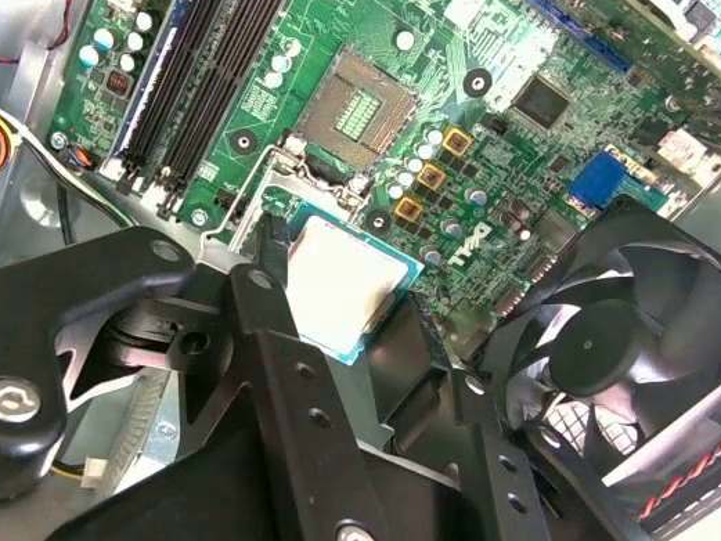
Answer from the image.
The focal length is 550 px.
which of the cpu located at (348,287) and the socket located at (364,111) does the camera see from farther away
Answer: Farther: the socket
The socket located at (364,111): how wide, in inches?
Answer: The socket located at (364,111): about 1.6in.
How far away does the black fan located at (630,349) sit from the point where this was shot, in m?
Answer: Estimated at 0.175m.
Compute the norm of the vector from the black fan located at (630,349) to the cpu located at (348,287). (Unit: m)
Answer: About 0.099m, straight-line.
